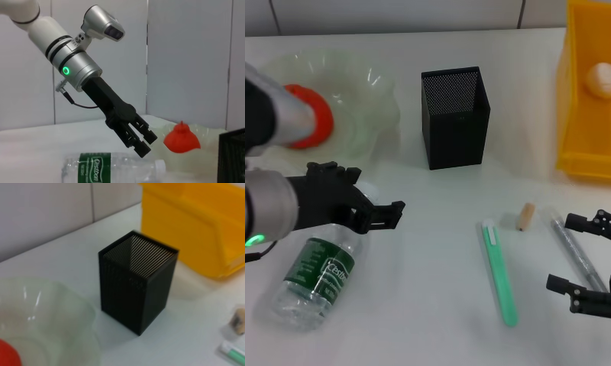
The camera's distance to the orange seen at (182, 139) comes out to 0.514 m.
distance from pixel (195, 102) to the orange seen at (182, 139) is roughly 0.334 m
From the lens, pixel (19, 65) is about 0.806 m away.
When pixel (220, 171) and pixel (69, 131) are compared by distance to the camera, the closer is pixel (220, 171).
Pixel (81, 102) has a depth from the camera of 0.926 m.
